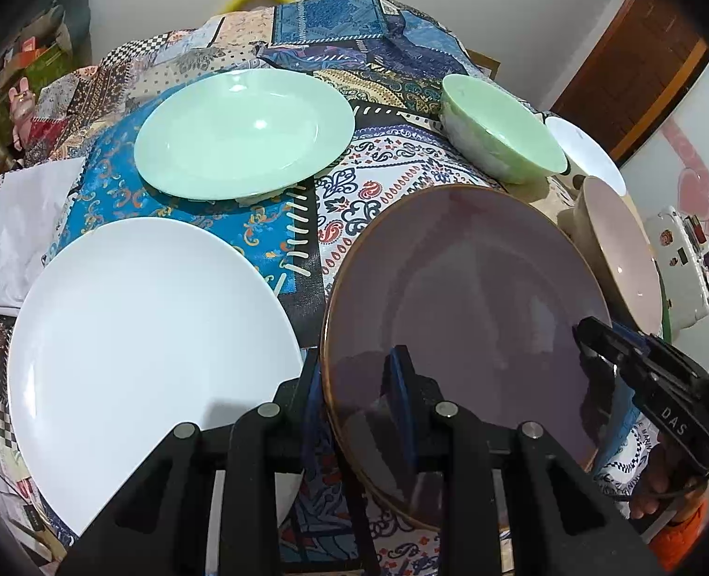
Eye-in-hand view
Relative to the camera, point (372, 321) sits at a depth of 12.5cm.
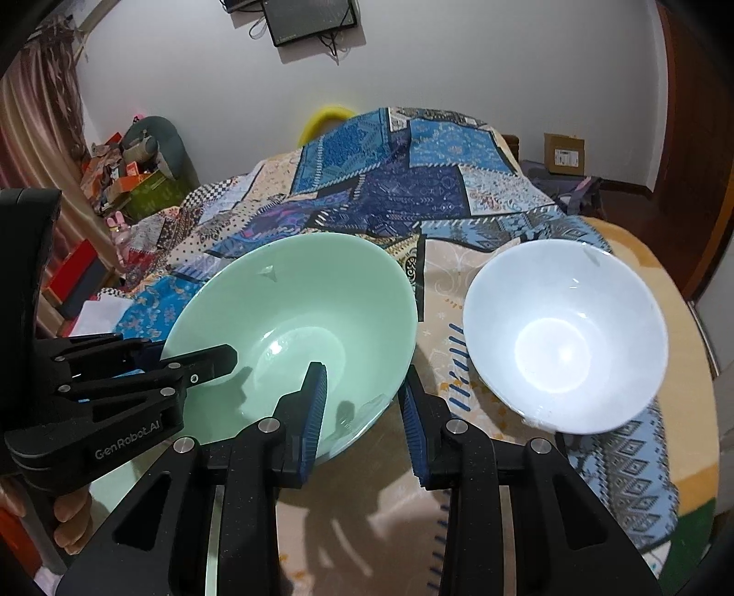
Relative to the camera, point (248, 215) sits at a depth of 55.3cm.
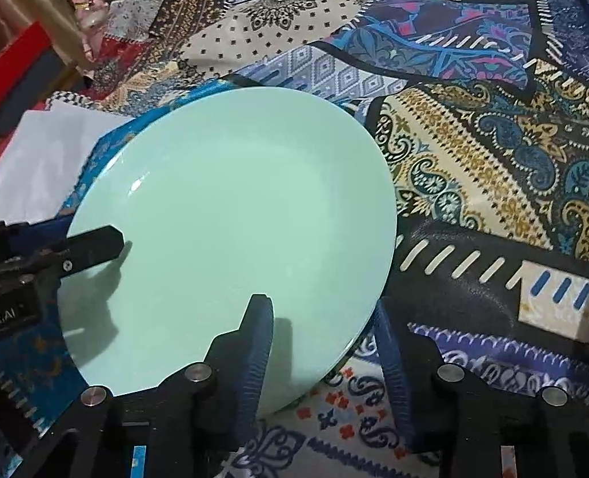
Relative to the camera, point (336, 87) sits at a depth of 20.9cm.
